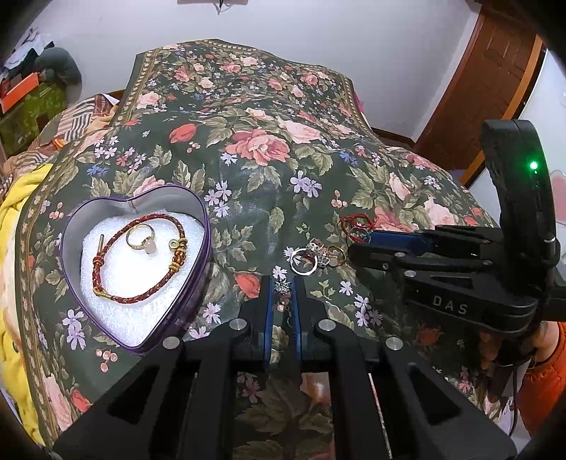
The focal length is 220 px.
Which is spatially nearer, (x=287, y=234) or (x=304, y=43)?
(x=287, y=234)

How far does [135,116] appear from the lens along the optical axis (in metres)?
0.310

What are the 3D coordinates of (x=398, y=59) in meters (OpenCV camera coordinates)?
(0.921, -1.352, 1.159)

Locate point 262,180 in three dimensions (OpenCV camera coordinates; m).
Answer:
(-0.017, -0.039, 0.173)

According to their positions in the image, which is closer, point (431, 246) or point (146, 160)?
point (431, 246)

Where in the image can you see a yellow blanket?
(14,219)

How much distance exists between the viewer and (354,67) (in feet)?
4.046

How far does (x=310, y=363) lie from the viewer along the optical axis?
6.5cm

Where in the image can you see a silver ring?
[303, 264]

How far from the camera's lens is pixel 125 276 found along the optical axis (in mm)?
94

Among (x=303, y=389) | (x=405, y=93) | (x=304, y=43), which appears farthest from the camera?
(x=405, y=93)

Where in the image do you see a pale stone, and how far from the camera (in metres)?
(140, 239), 0.110 metres

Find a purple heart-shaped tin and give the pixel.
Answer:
(67, 226)

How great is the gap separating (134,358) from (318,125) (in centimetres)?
34.0

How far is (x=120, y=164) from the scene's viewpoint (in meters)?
0.159

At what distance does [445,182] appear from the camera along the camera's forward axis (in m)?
0.238

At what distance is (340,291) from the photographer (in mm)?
152

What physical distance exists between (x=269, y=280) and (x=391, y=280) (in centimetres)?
12.1

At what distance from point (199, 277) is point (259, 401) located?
0.256 feet

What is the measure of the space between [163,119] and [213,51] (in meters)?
0.510

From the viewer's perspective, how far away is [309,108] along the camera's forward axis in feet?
1.768

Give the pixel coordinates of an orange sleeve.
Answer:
(535,396)

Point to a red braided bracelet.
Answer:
[142,295]
